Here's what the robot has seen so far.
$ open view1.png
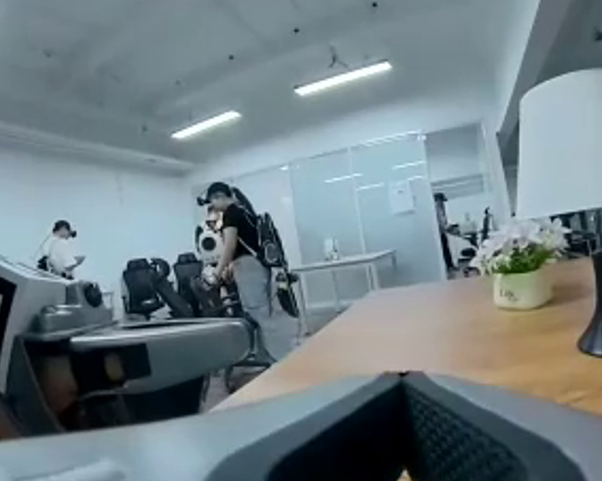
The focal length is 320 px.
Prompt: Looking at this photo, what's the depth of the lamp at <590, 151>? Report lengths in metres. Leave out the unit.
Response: 0.23

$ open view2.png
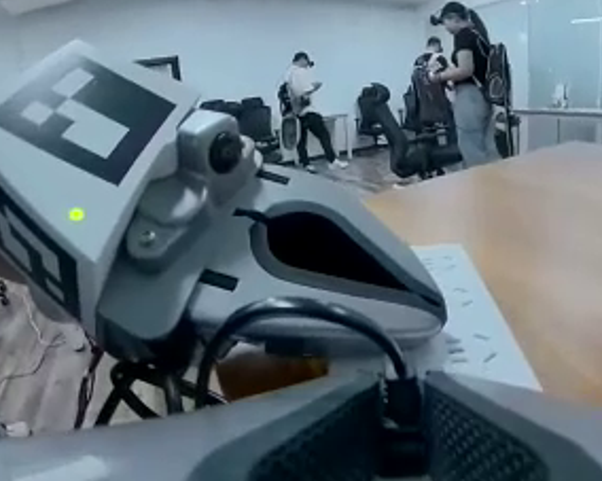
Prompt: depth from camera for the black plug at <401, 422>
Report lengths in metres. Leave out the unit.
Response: 0.10

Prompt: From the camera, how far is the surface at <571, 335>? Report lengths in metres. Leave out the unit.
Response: 0.15

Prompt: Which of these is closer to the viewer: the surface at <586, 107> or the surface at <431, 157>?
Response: surface at <431, 157>

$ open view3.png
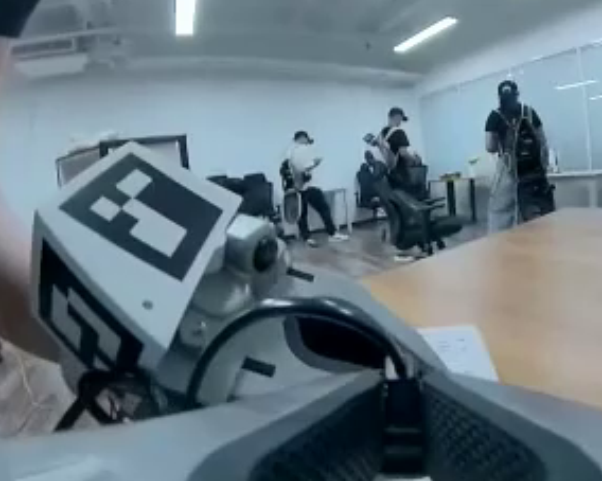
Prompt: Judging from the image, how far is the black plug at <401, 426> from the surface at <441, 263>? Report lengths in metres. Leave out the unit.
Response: 0.45

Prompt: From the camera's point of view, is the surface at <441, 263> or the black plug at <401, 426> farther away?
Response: surface at <441, 263>

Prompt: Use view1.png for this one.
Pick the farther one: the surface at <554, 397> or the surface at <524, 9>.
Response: surface at <524, 9>

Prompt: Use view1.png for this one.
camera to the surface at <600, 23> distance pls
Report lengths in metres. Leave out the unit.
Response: 2.18

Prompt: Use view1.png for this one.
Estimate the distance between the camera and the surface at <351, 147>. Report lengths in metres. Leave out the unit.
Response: 4.76

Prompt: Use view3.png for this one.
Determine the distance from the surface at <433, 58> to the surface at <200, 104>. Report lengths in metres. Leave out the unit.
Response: 4.08

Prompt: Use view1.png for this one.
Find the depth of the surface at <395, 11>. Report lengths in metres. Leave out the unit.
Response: 3.22

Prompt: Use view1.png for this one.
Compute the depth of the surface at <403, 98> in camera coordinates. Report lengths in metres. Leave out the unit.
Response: 4.42

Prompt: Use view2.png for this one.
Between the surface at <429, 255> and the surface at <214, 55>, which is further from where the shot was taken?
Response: surface at <214, 55>

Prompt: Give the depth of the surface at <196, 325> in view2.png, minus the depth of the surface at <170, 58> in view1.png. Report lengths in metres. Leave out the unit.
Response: -3.96

